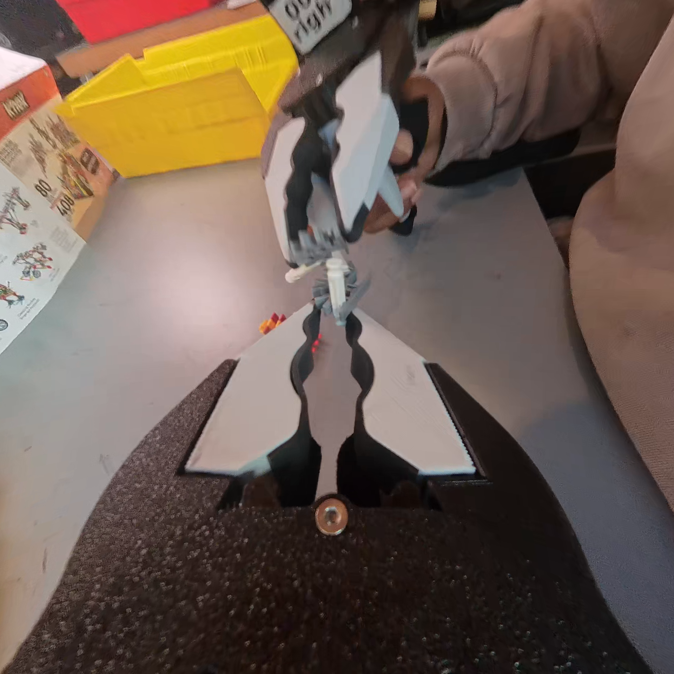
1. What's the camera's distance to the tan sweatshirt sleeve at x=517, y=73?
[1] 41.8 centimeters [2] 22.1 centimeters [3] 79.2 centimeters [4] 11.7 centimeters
[2] 22.1 centimeters
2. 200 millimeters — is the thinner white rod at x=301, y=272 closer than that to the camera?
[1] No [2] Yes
[2] Yes
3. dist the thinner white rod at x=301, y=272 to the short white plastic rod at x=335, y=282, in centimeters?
2.0 centimeters
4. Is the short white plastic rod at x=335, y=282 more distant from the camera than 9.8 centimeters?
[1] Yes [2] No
[1] Yes
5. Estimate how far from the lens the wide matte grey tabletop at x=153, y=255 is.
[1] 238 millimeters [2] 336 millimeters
[2] 336 millimeters
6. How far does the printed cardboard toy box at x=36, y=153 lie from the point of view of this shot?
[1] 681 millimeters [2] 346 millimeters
[2] 346 millimeters
